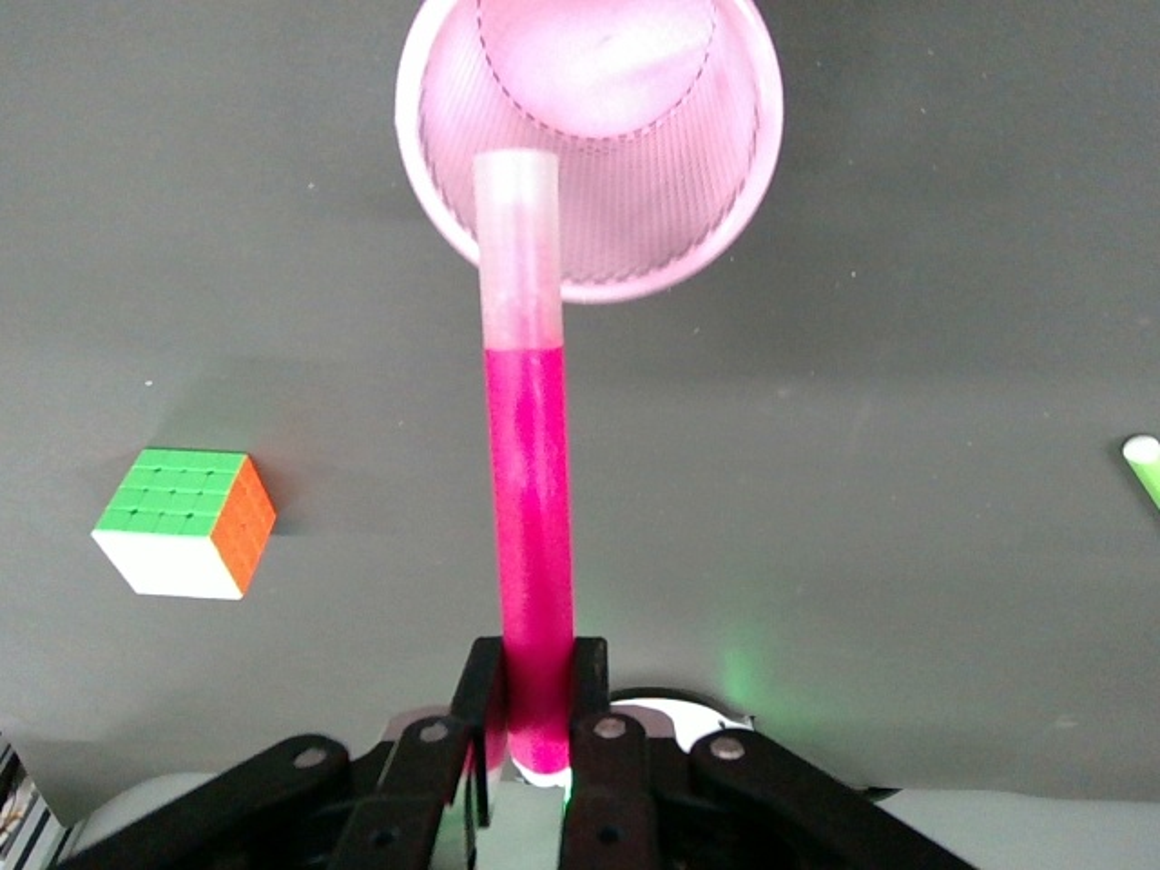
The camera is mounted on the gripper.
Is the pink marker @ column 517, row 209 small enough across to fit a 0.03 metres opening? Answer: yes
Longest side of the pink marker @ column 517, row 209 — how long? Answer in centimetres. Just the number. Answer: 12.7
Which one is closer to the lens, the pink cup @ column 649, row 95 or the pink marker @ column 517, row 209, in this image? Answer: pink marker
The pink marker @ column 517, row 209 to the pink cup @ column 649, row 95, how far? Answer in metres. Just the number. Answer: 0.147
